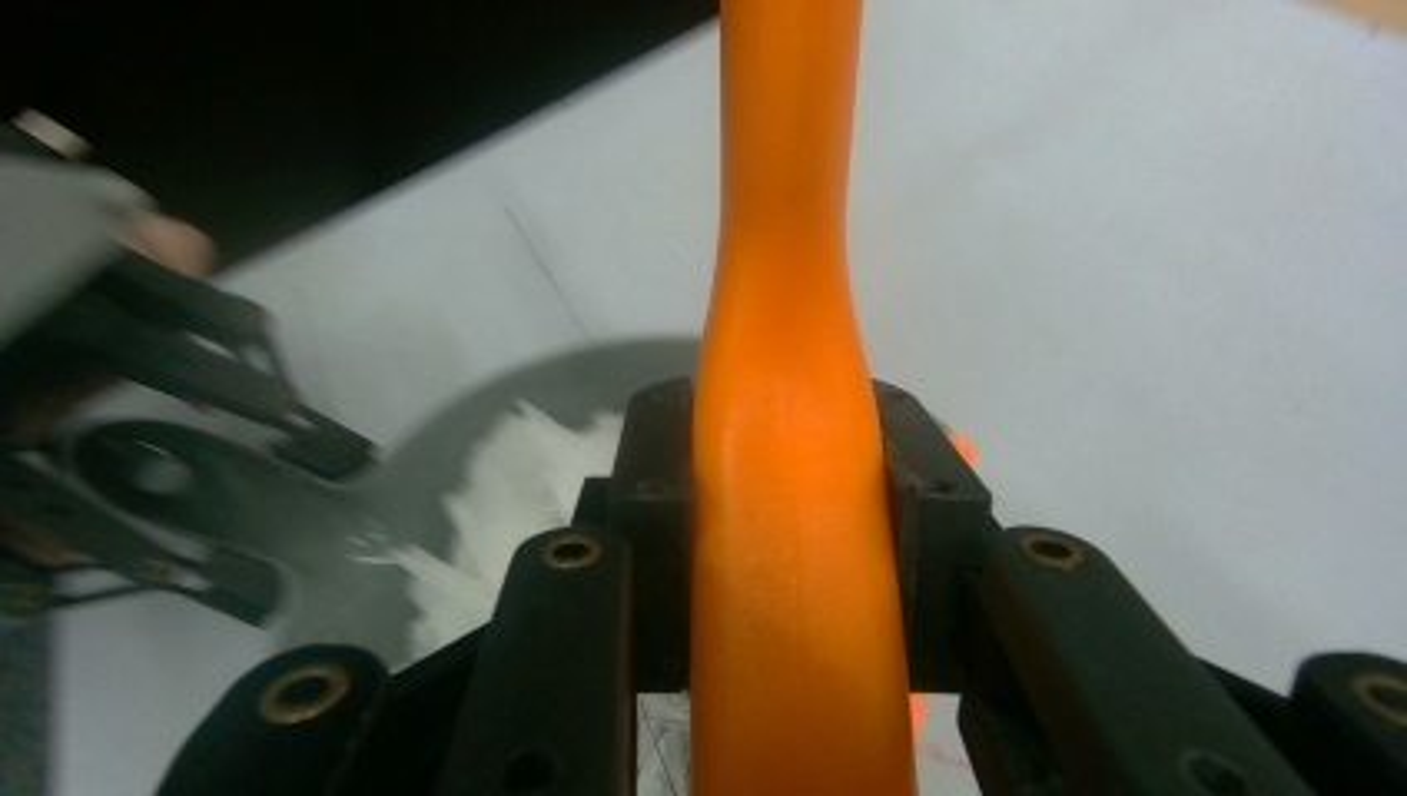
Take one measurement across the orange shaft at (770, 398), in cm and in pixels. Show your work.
Physical size ≈ 2.1 cm
Opposite edges: (699, 401), (871, 396)
Size in pixels = sqrt((871 - 699)^2 + (401 - 396)^2) = 172 px
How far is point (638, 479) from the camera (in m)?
0.08
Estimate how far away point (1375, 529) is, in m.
0.17
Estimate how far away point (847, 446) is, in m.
0.08
